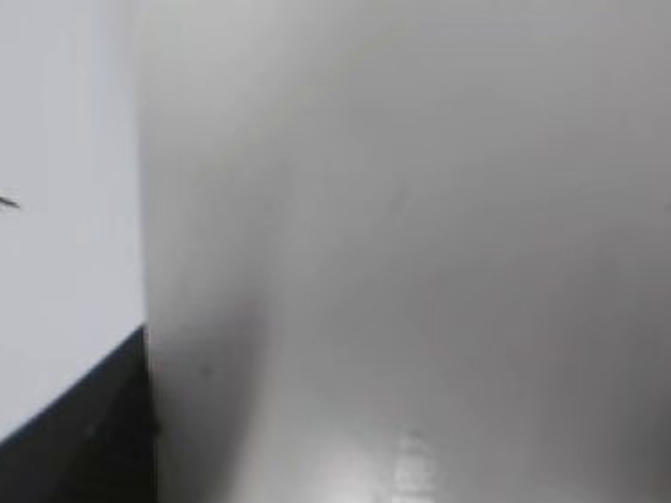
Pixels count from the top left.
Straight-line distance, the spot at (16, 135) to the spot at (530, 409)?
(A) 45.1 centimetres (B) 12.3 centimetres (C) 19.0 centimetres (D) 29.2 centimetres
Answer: (B)
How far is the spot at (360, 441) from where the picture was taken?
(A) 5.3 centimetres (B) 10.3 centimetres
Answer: (B)
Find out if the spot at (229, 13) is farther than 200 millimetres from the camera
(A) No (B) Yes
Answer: (A)
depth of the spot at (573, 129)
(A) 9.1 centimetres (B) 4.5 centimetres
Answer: (A)
